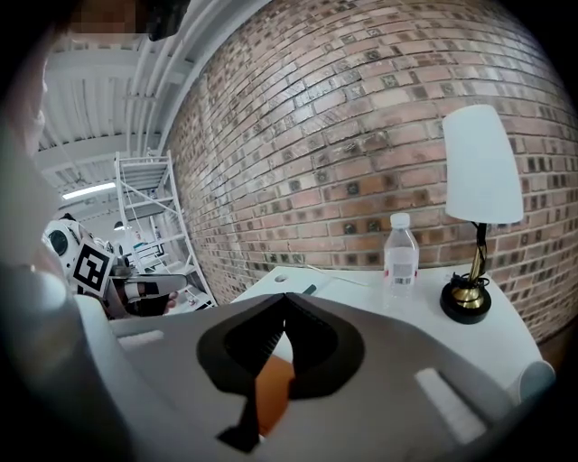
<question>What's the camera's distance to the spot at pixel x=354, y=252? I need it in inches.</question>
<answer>16.2</answer>
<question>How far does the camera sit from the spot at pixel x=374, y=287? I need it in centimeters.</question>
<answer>31.6</answer>
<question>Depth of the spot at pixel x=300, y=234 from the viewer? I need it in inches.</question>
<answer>20.0</answer>
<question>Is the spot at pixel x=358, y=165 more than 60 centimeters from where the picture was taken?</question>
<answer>No.</answer>
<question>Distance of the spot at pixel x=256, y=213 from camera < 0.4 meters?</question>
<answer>No.</answer>
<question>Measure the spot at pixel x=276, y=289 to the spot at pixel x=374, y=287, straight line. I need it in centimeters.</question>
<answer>30.1</answer>
